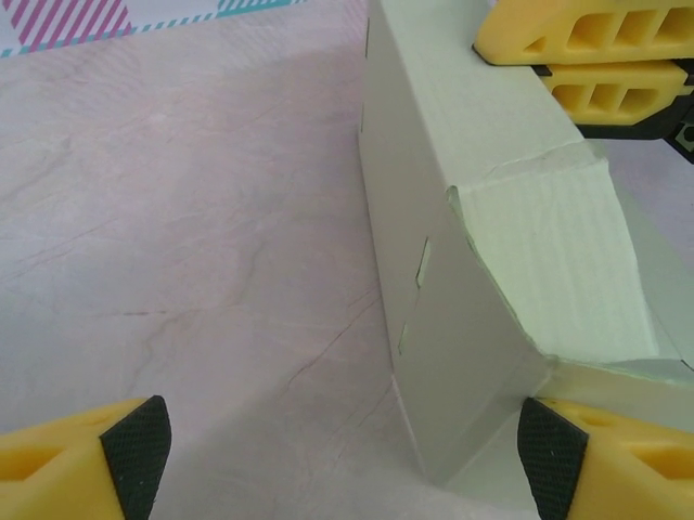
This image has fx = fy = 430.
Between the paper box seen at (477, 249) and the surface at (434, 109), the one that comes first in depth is the paper box seen at (477, 249).
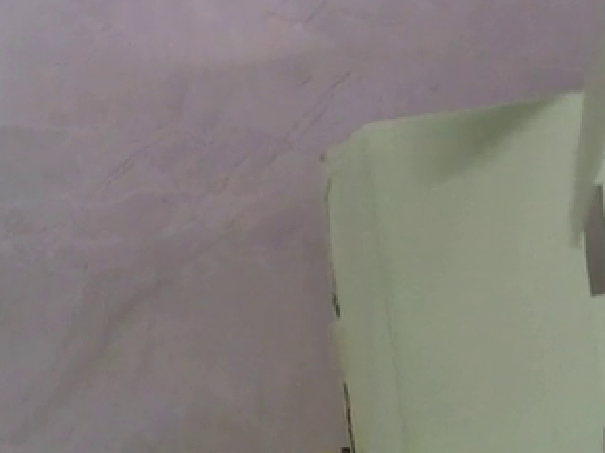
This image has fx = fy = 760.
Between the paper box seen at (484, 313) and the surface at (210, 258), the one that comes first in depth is the paper box seen at (484, 313).
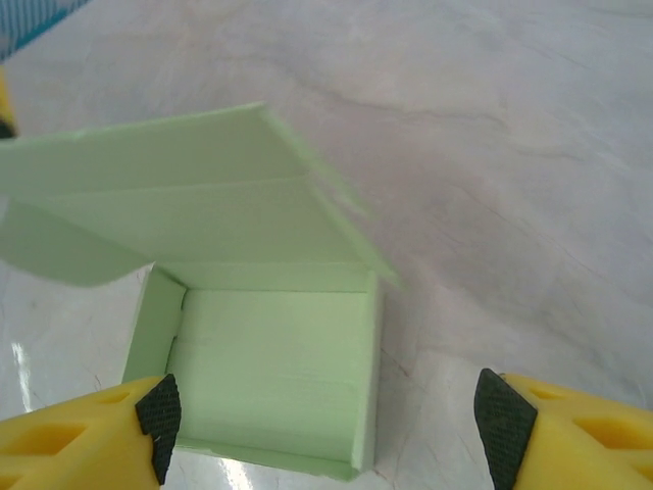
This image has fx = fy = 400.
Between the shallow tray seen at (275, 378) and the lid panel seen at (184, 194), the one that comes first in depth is the lid panel.
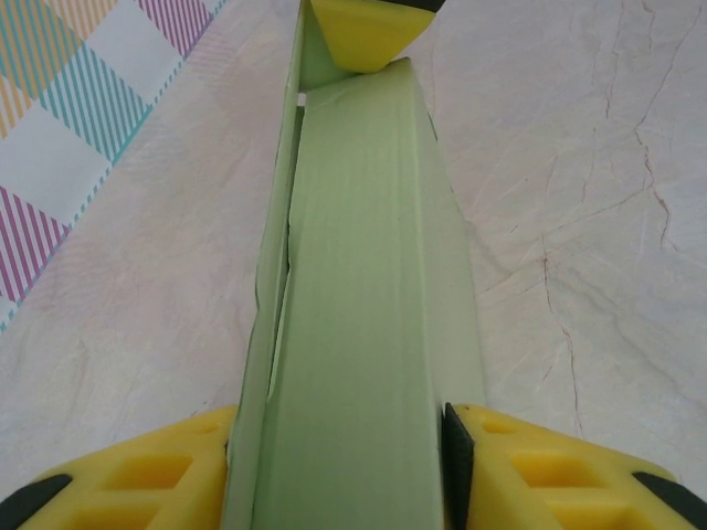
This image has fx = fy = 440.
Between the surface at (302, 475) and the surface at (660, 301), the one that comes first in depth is the surface at (302, 475).
